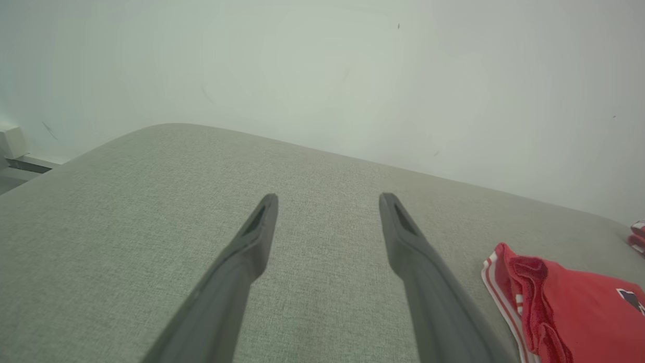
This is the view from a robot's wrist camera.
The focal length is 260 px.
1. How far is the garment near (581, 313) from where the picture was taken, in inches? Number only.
7.8
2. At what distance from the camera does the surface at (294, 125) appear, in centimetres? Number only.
62.9
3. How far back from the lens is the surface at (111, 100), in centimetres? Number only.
62.5
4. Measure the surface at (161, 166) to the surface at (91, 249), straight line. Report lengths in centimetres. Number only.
14.4
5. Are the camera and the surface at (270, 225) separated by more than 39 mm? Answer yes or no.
Yes.
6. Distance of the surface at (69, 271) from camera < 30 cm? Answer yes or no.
Yes.
